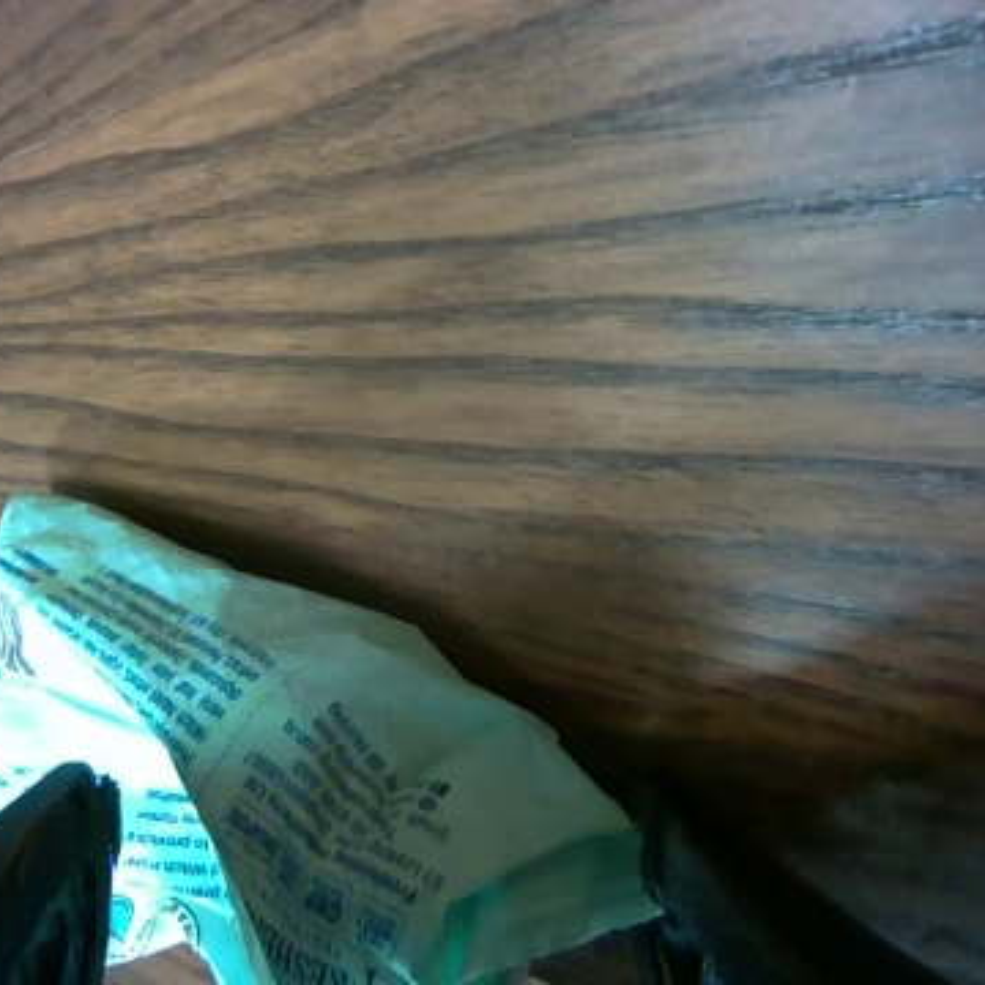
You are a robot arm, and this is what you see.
distance from camera to the soft white-and-green Kleenex tissue pack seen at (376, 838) ... 8 centimetres.
